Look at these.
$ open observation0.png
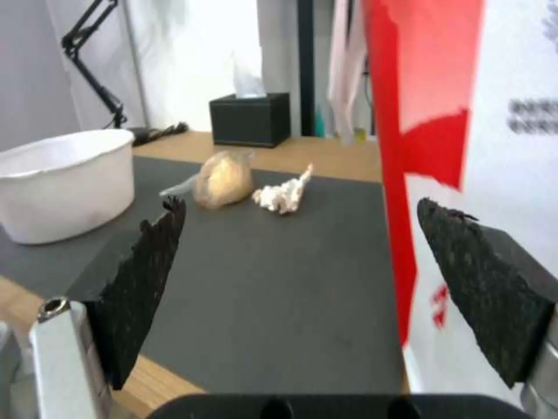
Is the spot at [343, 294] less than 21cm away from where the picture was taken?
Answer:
no
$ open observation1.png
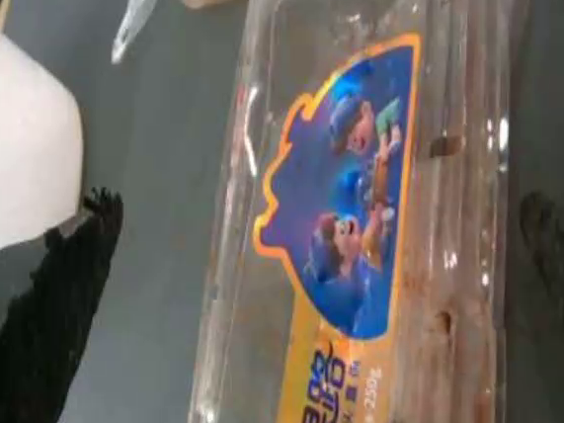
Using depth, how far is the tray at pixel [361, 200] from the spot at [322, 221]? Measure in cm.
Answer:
1.4
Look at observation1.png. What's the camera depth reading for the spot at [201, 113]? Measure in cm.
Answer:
26.4
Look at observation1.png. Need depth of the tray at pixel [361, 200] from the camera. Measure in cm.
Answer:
13.9
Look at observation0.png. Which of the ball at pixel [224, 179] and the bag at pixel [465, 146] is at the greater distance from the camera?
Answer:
ball
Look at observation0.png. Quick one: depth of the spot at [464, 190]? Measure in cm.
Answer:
15.0
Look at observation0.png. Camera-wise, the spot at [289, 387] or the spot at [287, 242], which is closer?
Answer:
spot at [289, 387]
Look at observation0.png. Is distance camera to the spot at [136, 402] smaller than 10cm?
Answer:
no
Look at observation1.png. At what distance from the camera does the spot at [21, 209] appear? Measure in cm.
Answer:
29.9
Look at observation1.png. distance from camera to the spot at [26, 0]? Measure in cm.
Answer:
56.0
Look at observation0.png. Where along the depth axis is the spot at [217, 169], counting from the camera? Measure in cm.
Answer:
49.3
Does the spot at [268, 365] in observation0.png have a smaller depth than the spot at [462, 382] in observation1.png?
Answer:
no
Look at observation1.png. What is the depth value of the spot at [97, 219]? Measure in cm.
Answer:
11.0
